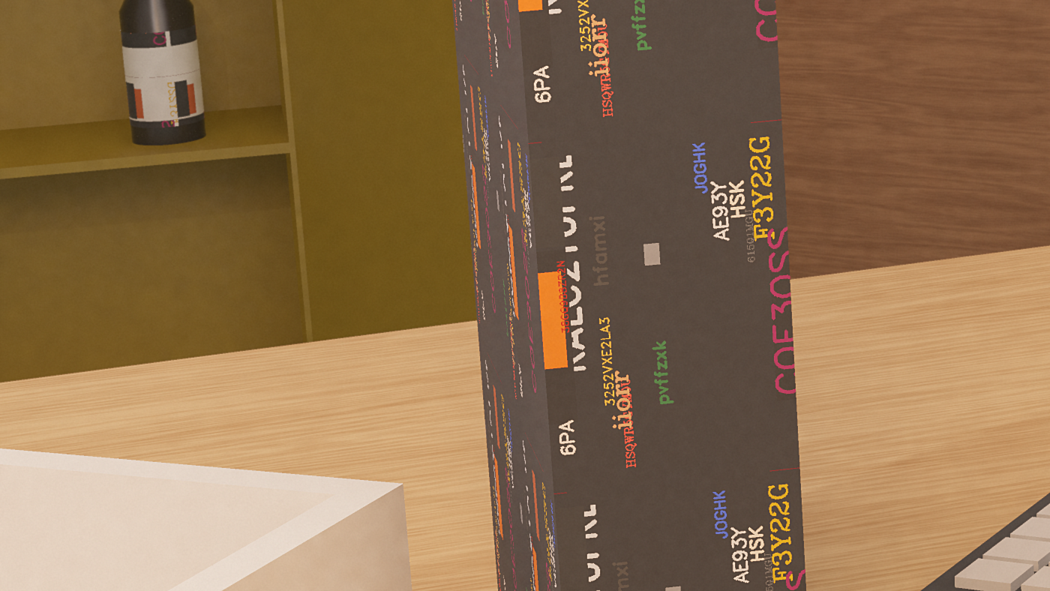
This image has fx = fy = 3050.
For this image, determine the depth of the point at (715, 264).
696mm

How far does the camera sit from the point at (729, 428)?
705mm

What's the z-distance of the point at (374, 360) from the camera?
1148mm

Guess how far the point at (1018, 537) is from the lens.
843mm

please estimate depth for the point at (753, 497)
710mm

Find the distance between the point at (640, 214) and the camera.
691mm

